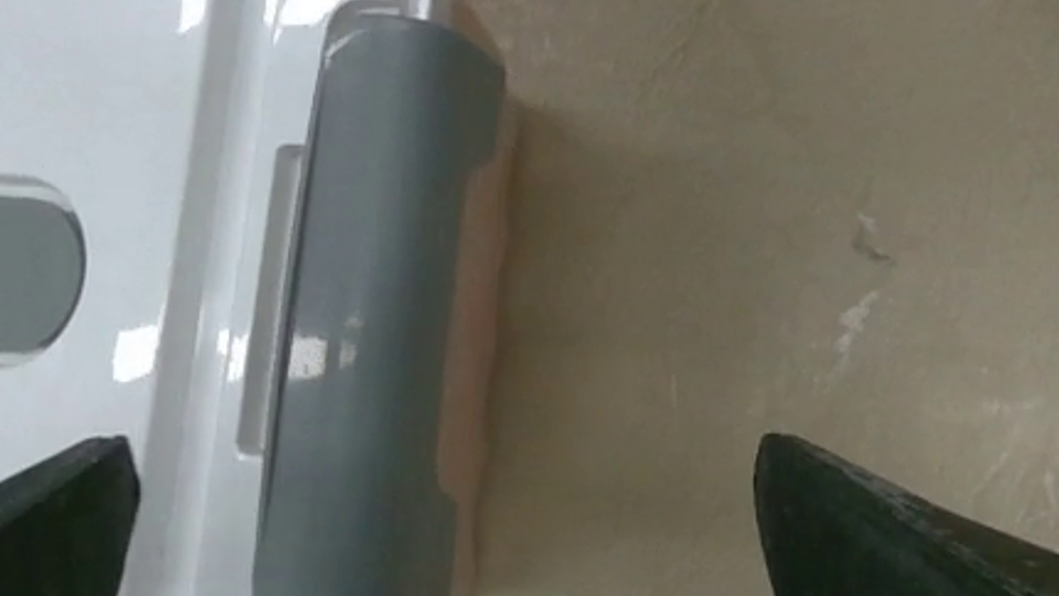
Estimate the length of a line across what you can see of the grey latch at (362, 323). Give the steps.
Physical size ≈ 2.8 cm
Edges: (288, 316), (447, 333)
Size in the image = √((447 - 288)² + (333 - 316)²) = 160 px
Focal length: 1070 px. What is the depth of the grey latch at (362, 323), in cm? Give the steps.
Distance = focal length · physical size / size in the image = 1070 · 2.8 / 160 = 18.7 cm
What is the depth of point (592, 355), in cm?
32.2
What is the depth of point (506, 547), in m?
0.319
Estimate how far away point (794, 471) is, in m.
0.130
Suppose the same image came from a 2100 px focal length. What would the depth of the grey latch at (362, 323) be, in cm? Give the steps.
Distance = focal length · physical size / size in the image = 2100 · 2.8 / 160 = 36.8 cm
